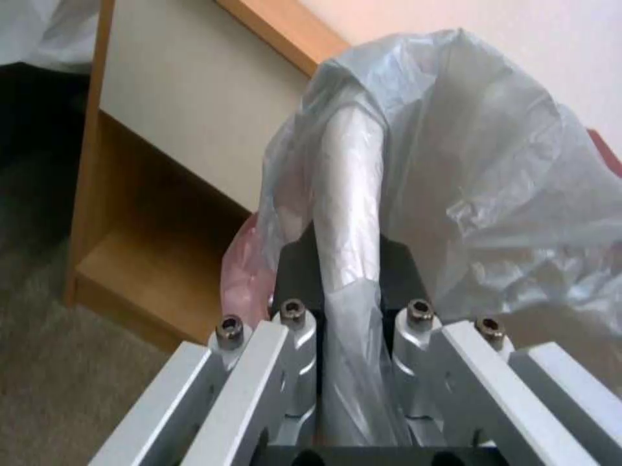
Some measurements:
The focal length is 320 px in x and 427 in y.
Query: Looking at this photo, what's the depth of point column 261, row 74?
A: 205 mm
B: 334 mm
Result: B
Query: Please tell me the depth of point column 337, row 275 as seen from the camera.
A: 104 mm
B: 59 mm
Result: A
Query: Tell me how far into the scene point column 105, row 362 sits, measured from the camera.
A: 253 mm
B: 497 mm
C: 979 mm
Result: B
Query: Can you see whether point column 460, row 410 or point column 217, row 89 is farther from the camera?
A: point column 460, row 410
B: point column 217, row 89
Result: B
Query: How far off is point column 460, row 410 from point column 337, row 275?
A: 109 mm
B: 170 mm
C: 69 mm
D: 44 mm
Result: D
